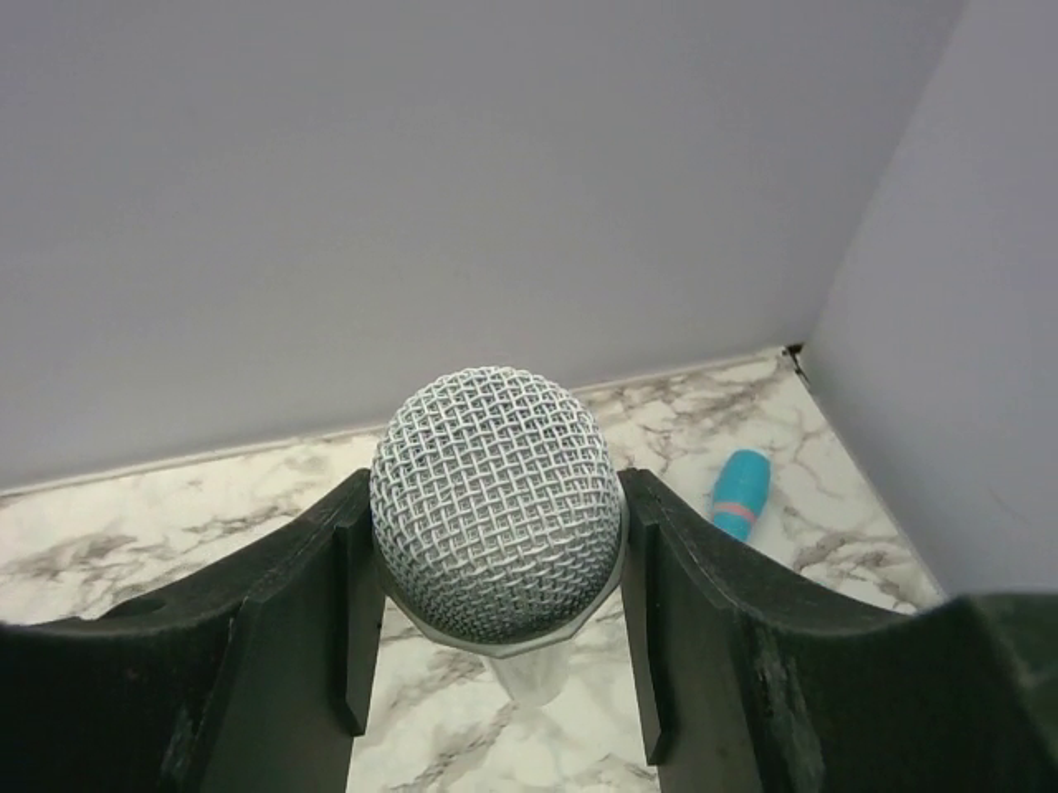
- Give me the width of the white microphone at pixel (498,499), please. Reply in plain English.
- From the image, the width of the white microphone at pixel (498,499) is estimated at 5.2 centimeters.
